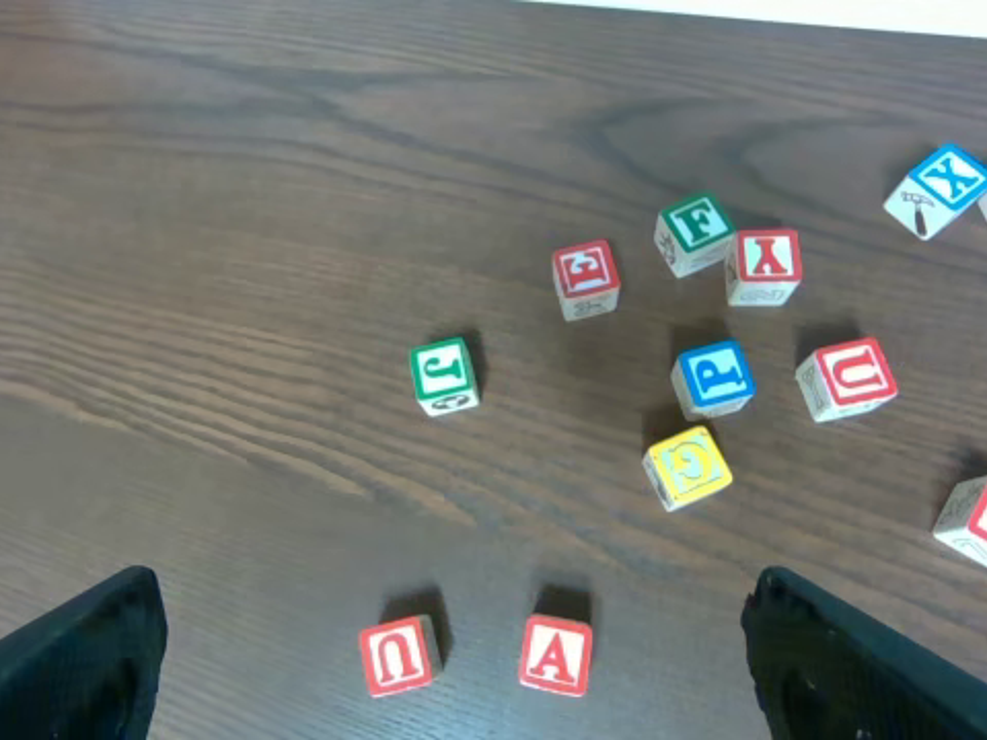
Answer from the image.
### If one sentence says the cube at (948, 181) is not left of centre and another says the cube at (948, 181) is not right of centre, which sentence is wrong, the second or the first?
the second

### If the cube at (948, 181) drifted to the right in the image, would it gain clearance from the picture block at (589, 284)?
yes

